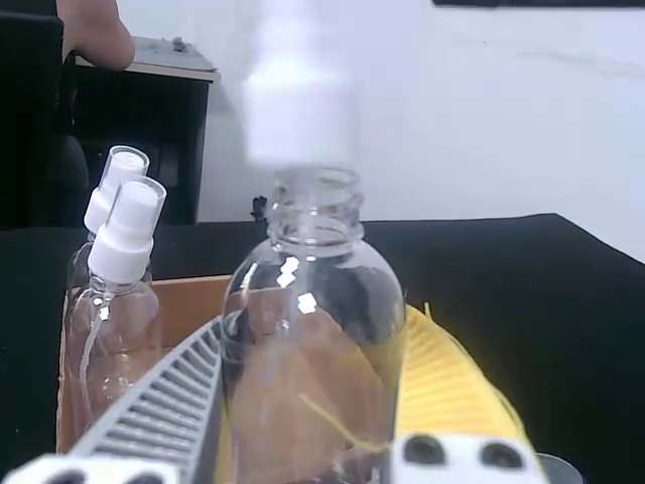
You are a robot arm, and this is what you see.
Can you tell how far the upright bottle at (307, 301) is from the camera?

about 9.4 cm

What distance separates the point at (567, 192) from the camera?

about 75.4 cm

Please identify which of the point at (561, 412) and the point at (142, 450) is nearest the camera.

the point at (142, 450)

